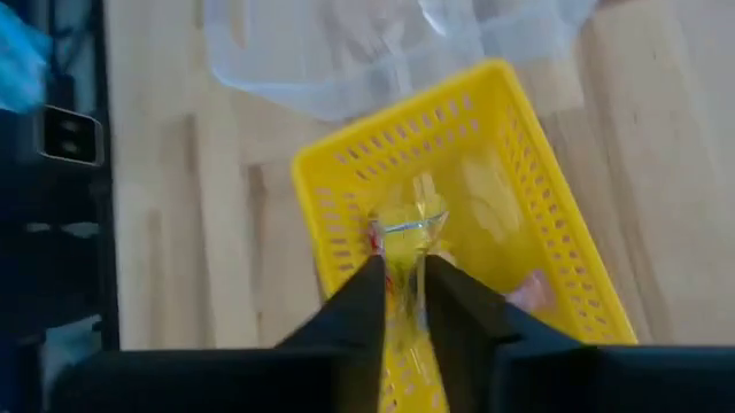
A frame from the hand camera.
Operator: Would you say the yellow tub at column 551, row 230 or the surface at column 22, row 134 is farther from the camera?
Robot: The farther one is the surface at column 22, row 134.
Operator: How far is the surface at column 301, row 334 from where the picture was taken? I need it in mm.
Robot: I'd say 62 mm.
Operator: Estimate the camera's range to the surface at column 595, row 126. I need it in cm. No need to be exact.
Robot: Roughly 20 cm.
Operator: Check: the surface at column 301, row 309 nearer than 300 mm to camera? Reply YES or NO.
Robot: YES
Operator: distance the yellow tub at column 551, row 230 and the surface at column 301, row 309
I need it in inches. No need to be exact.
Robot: Somewhere around 6 in.
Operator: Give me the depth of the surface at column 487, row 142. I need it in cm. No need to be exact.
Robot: Roughly 20 cm from the viewpoint.
